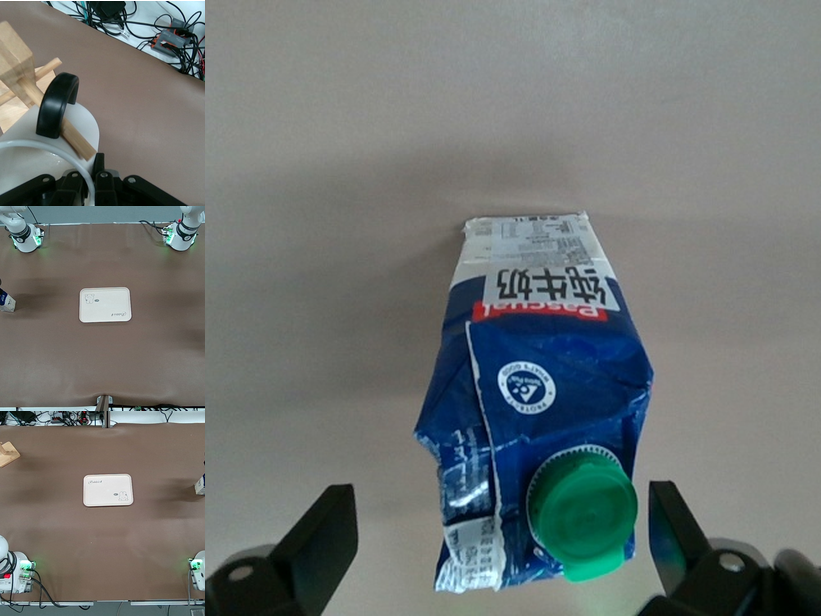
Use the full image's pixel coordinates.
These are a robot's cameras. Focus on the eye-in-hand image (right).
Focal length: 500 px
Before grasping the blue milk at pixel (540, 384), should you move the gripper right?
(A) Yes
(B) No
A

